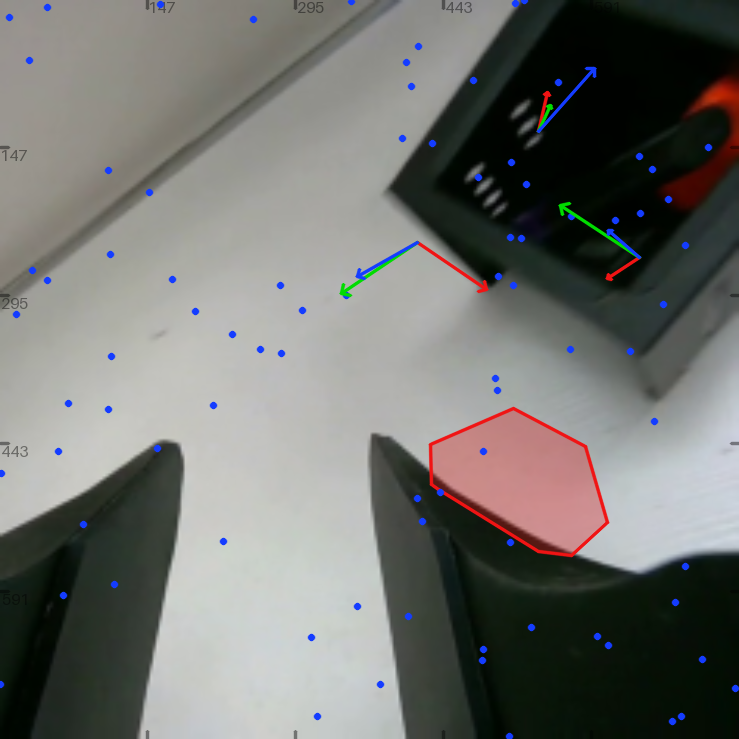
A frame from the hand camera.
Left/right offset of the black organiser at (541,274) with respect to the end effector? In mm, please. Just about 82 millimetres right.
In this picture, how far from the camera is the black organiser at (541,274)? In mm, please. The camera is 191 millimetres from the black organiser at (541,274).
